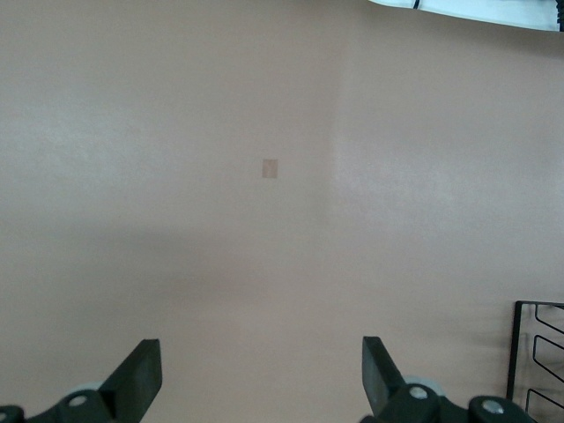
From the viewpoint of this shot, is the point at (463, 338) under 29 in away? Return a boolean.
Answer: True
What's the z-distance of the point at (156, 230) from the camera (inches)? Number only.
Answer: 21.5
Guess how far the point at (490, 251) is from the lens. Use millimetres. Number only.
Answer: 547
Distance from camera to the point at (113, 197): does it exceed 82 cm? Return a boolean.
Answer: False
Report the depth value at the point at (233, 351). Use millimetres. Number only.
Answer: 551
